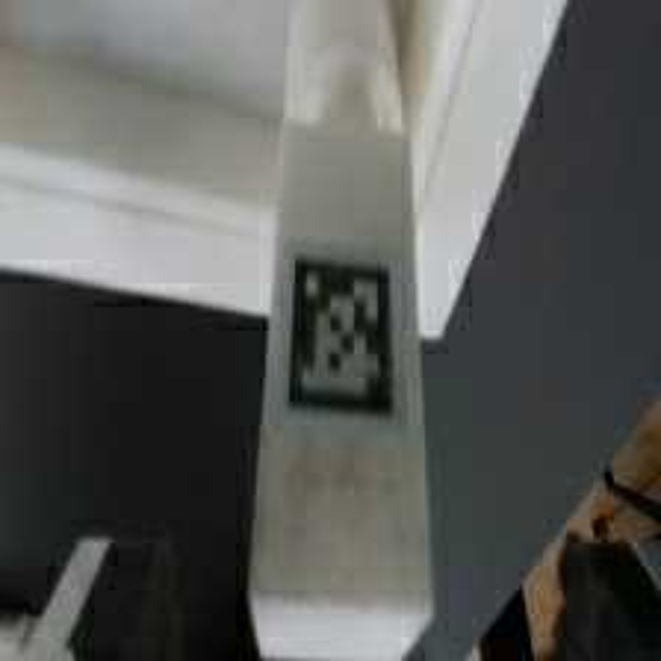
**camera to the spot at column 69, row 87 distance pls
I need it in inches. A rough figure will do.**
5 in

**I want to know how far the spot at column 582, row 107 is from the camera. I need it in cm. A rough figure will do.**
16 cm

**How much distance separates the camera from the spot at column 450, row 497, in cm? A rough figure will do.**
28 cm

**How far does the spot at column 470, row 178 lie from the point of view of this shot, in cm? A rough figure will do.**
13 cm

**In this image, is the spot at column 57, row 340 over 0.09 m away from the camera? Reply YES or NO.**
YES

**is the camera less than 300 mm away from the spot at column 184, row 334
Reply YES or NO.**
YES

